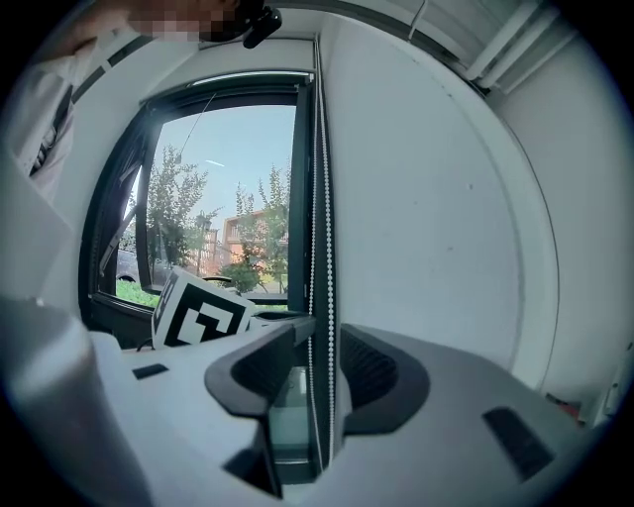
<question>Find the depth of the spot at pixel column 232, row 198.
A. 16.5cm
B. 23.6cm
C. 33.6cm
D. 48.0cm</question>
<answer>D</answer>
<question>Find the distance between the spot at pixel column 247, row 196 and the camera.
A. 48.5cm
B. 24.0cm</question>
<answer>A</answer>
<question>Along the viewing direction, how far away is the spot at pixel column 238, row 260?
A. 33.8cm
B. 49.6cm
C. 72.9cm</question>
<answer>B</answer>
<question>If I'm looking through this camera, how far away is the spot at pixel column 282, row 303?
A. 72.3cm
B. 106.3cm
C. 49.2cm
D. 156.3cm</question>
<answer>C</answer>
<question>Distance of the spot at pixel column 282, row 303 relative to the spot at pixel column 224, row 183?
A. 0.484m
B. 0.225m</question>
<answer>A</answer>
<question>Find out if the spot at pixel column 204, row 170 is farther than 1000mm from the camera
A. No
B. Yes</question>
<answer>A</answer>
